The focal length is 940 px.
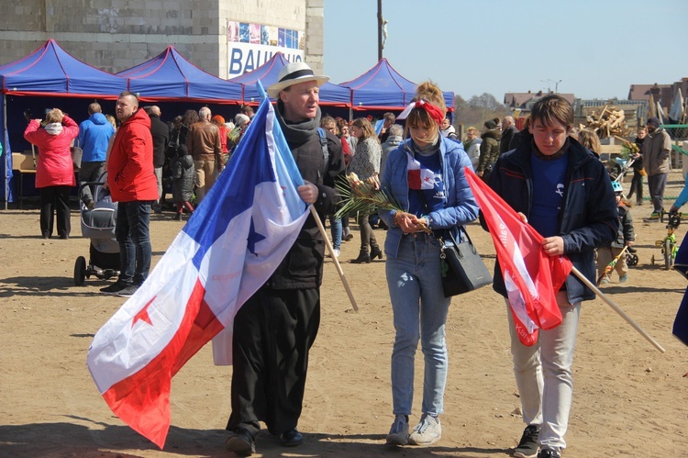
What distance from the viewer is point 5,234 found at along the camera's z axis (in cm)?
1623

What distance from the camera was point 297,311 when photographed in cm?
546

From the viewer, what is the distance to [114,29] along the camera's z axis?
32906 millimetres

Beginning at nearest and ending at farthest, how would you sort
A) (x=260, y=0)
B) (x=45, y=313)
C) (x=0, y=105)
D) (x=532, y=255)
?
(x=532, y=255) < (x=45, y=313) < (x=0, y=105) < (x=260, y=0)

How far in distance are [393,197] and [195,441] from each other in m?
1.84

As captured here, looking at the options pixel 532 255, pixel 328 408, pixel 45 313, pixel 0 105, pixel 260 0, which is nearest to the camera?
pixel 532 255

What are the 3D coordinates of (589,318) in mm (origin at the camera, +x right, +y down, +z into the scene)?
(2478, 908, 9523)

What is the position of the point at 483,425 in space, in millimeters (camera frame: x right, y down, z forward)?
(881, 1237, 5941)

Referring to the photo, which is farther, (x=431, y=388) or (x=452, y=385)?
(x=452, y=385)

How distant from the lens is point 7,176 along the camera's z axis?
2034cm

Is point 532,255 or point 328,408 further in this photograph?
point 328,408

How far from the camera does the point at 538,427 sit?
539 cm

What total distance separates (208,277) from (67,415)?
4.91 ft

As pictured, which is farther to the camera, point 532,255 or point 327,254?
point 327,254

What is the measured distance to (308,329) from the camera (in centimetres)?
552

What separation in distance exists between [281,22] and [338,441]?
31230mm

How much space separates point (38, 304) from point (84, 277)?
134 cm

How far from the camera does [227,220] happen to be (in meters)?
5.45

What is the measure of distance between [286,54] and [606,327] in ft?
90.3

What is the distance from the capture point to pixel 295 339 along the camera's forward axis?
5484mm

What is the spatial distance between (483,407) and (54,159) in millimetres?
10474

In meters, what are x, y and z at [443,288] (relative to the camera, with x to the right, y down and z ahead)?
(0.57, 0.34, 5.43)

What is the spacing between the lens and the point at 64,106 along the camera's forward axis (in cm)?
2220
